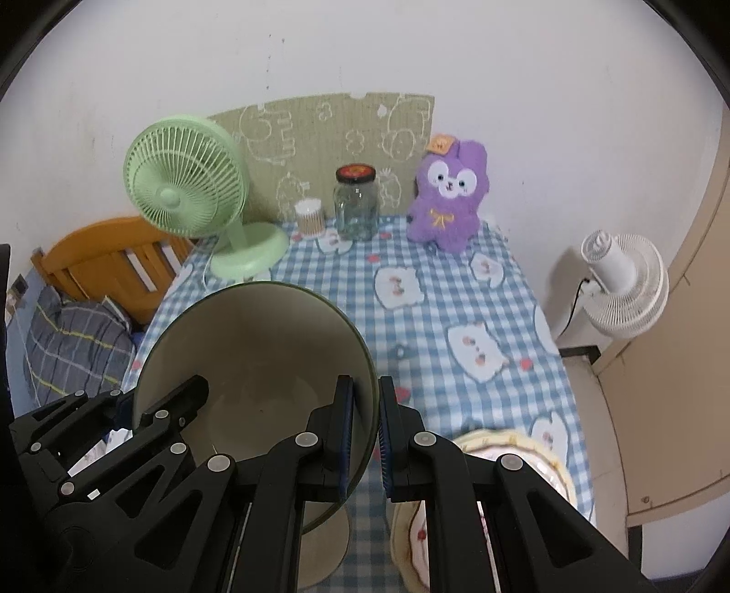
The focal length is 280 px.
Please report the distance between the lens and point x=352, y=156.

Along the camera's viewing axis, point x=352, y=156 is 19.3in out.

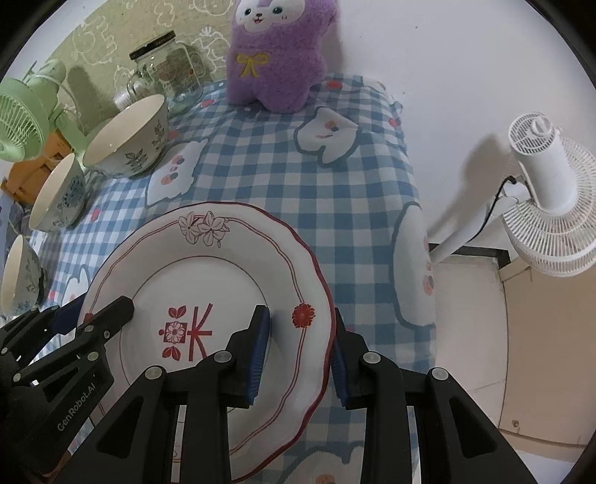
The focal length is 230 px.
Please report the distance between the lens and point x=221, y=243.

Along the camera's viewing axis, point x=221, y=243 is 5.7in out.

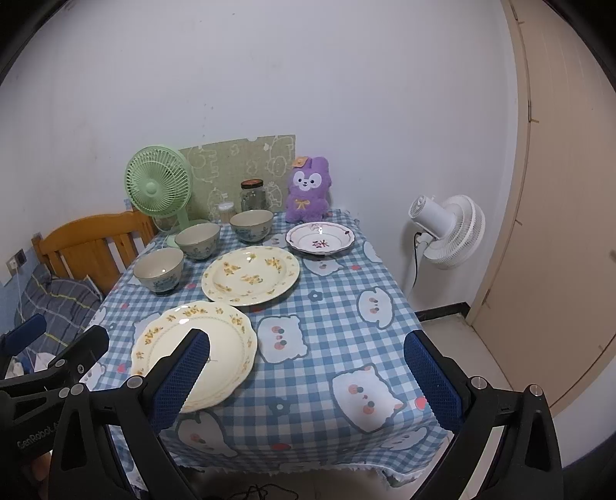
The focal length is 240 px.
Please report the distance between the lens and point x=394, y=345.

Along the camera's viewing axis, point x=394, y=345 is 13.6in out.

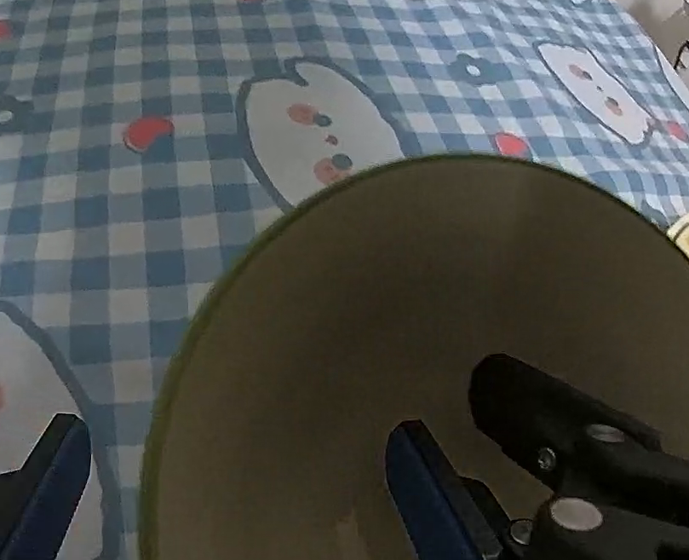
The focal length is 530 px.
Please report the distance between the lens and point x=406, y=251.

Along the camera's viewing axis, point x=406, y=251 is 4.2in out.

